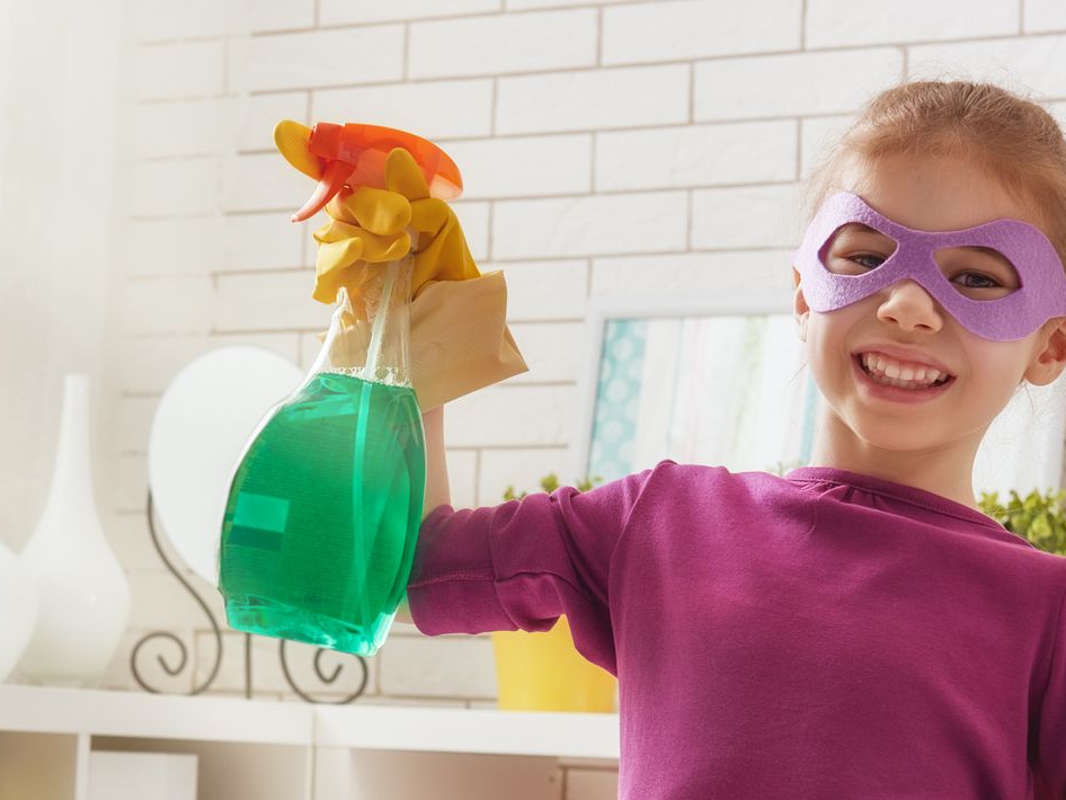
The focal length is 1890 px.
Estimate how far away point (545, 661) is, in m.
2.379
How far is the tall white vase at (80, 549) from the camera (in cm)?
236.7
